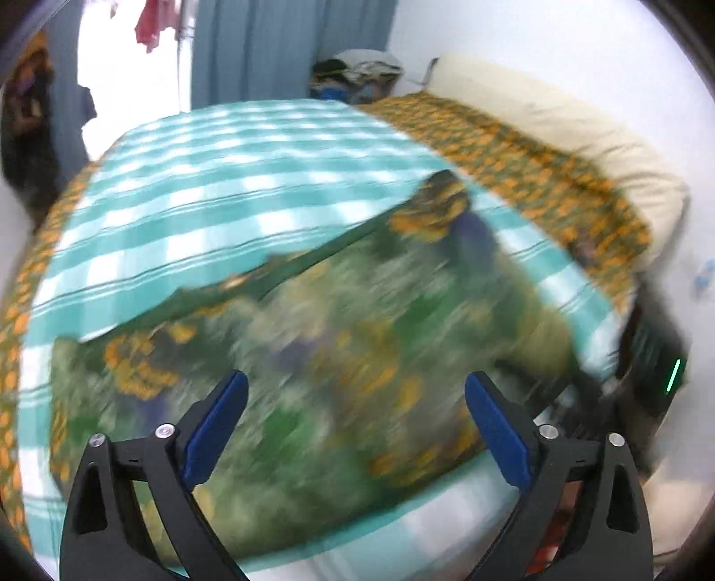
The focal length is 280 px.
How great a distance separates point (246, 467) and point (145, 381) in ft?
0.470

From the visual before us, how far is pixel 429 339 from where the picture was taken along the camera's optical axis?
0.241m

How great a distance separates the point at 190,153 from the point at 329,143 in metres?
0.483

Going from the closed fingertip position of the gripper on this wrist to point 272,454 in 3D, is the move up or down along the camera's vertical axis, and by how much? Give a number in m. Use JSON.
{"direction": "down", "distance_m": 0.099}

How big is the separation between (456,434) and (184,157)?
0.958m

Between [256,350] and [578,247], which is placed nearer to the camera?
[256,350]

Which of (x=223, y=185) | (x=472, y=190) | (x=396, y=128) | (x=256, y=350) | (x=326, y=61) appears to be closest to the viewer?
(x=256, y=350)

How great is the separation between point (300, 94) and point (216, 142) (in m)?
1.596

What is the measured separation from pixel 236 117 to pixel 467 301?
1314 mm

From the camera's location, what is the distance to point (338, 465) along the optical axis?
0.197 m

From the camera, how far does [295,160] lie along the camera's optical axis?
72.5cm

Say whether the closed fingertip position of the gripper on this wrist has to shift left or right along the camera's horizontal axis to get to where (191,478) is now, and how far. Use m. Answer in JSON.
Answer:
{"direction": "left", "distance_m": 0.047}

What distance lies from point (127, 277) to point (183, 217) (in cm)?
17.8

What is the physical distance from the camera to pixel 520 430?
0.072 meters

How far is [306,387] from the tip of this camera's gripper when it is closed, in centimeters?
13.5

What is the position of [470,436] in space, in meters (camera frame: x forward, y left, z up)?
(0.199, -0.101, -0.117)

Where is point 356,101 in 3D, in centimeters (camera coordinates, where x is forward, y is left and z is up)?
(203.7, -4.5, 177.4)

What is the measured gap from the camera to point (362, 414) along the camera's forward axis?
8.89 inches

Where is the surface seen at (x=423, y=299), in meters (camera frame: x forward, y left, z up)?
(0.258, -0.068, 0.000)

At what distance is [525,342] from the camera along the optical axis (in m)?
0.225

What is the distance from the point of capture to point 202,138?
79.8 cm

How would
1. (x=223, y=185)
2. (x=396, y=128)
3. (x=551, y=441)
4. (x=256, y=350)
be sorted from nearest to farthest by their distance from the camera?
(x=551, y=441) → (x=256, y=350) → (x=223, y=185) → (x=396, y=128)

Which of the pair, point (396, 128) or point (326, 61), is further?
point (326, 61)

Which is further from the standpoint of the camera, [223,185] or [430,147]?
[430,147]

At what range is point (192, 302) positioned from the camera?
0.299 meters

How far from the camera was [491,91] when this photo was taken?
1.045m

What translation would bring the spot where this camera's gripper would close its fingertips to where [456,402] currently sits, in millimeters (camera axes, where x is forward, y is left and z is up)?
(79, -88, -51)
